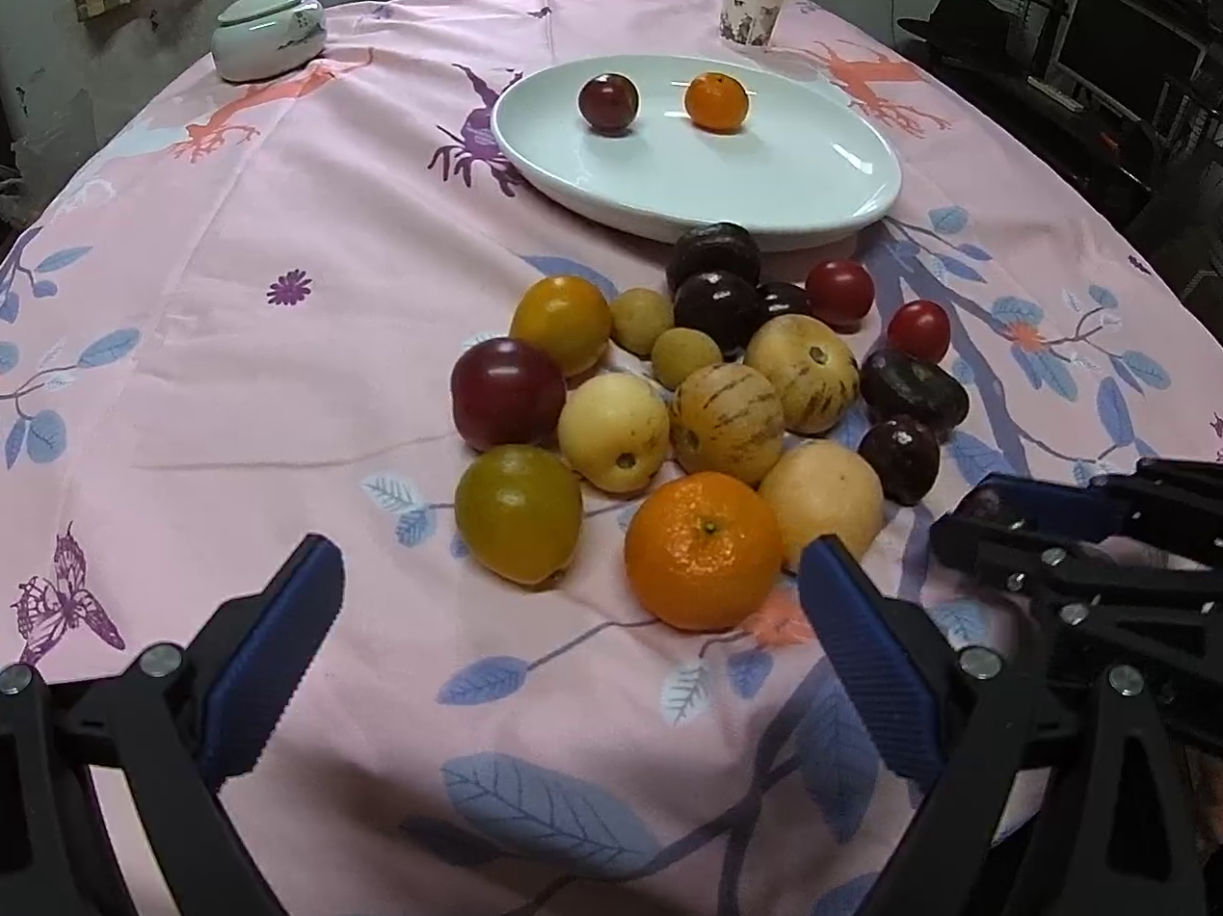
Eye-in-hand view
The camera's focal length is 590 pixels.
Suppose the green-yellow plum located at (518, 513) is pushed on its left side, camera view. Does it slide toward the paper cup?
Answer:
Yes.
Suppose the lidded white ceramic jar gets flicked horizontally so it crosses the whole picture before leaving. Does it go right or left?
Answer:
Right.
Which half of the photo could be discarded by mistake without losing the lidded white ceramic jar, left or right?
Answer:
Right.
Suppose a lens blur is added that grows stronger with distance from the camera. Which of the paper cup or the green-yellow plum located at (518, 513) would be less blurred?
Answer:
The green-yellow plum.
